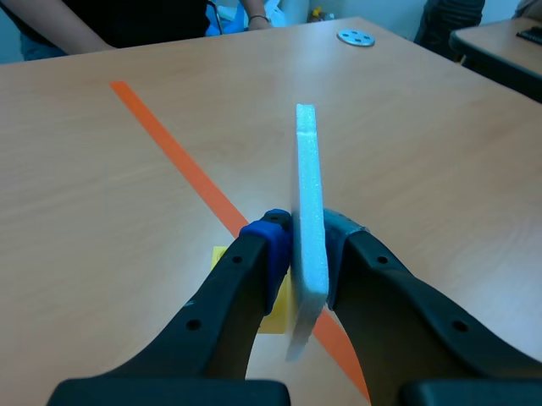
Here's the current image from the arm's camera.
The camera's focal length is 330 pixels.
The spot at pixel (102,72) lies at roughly 17.3 in from the camera.
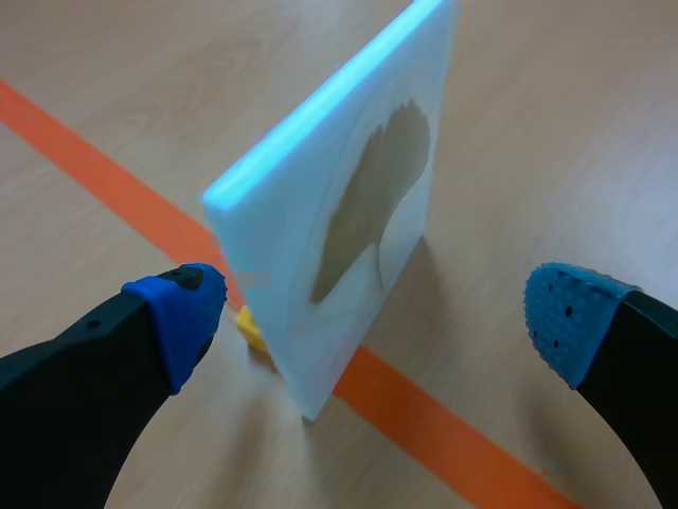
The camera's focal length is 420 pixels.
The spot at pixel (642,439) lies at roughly 3.1 in from the camera.
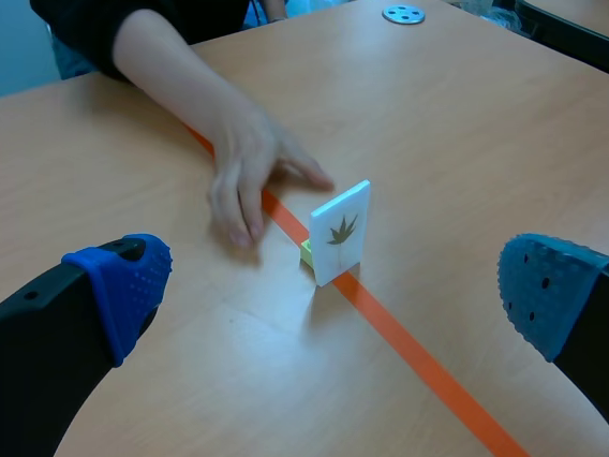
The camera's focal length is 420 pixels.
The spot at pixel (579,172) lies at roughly 19.5 in from the camera.
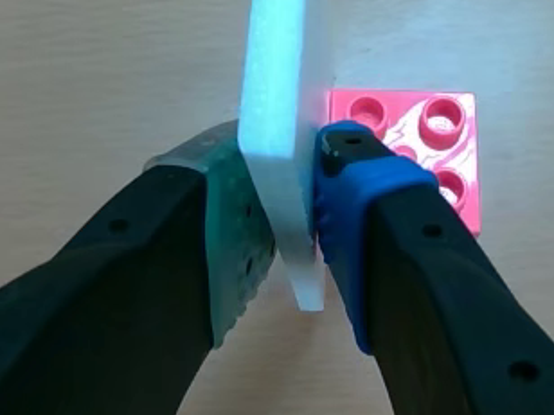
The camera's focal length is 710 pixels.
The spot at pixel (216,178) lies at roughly 4.1 in from the camera.
